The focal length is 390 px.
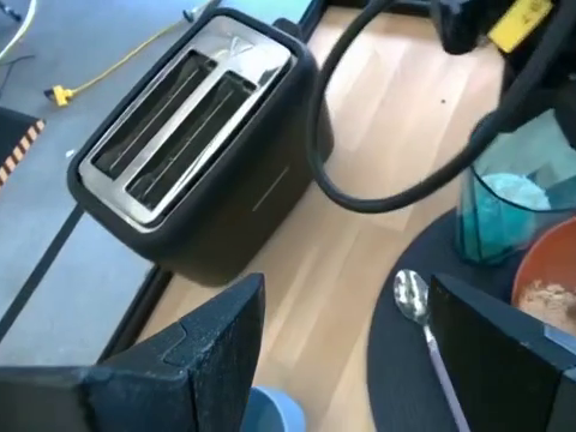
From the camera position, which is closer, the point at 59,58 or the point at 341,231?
the point at 341,231

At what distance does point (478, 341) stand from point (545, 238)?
33.4 centimetres

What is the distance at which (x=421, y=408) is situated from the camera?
1.139 ft

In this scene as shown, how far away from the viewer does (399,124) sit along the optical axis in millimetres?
478

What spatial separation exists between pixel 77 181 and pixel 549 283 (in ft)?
1.388

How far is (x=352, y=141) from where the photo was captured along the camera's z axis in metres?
0.489

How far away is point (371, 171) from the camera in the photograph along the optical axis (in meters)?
0.464

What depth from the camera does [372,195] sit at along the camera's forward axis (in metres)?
0.450

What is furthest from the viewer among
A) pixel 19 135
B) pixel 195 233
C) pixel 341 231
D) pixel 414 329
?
pixel 19 135

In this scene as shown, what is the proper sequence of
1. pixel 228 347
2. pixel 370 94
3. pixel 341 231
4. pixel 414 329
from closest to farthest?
pixel 228 347 → pixel 414 329 → pixel 341 231 → pixel 370 94

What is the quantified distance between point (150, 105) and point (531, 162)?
1.071 feet

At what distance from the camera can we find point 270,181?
15.14 inches

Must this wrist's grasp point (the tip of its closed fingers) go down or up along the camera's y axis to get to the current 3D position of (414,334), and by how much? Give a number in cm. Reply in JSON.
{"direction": "down", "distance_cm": 9.7}

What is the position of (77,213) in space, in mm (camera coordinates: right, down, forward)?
(-916, -12, 1737)

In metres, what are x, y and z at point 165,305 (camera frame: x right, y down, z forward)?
(-0.148, 0.108, 0.477)

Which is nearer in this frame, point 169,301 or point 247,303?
point 247,303

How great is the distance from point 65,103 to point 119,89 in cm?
33.6

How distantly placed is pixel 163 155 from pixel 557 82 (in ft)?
0.949

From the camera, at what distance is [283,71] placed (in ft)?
1.110

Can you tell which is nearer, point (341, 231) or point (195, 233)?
point (195, 233)

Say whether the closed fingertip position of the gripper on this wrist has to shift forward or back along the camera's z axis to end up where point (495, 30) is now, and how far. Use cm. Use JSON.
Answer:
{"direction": "forward", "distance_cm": 8.4}

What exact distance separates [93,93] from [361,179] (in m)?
2.042

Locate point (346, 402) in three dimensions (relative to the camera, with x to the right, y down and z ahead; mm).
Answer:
(57, 182, 372)

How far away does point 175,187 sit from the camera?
1.048 ft

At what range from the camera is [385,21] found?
55.2cm

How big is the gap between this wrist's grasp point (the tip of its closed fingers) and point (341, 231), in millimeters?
340

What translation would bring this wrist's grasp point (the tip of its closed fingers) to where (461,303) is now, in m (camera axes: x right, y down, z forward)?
(0.022, -0.001, -0.025)
